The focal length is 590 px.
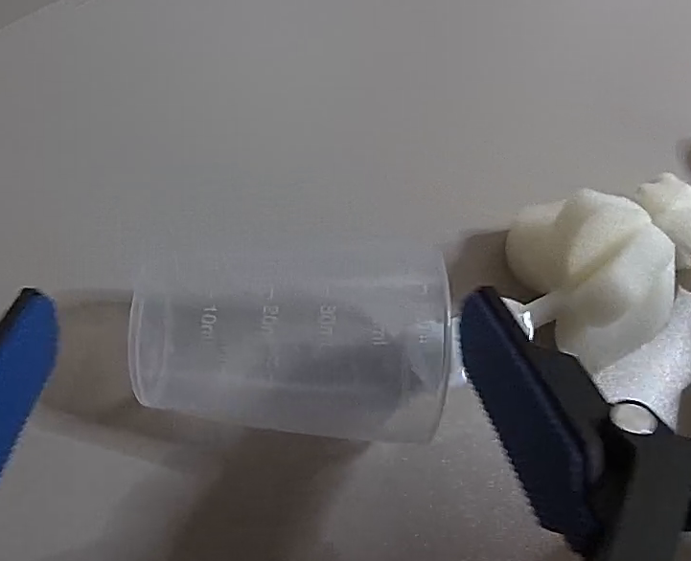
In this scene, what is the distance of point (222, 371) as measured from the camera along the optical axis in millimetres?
118

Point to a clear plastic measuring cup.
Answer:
(287, 361)

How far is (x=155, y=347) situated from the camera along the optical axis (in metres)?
0.12

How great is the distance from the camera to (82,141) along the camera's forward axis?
154 mm

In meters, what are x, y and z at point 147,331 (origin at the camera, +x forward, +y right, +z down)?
(0.123, -0.042, 0.012)

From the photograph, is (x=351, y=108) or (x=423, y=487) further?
(x=351, y=108)

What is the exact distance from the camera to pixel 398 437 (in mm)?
125

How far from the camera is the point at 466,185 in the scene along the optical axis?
17.2 cm

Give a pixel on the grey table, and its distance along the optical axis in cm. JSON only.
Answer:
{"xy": [161, 122], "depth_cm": 16.2}

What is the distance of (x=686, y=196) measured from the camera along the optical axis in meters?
0.15

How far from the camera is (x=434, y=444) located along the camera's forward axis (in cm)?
13.4

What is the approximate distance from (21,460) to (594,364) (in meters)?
0.14

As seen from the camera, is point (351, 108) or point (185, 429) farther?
point (351, 108)

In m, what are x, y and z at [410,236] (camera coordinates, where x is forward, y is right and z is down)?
(0.160, 0.018, -0.011)

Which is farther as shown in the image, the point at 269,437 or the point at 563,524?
the point at 269,437

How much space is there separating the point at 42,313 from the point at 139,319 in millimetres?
29

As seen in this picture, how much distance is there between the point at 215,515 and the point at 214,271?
0.06 metres

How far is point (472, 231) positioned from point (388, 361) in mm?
62

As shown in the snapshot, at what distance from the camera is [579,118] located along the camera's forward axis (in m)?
0.20
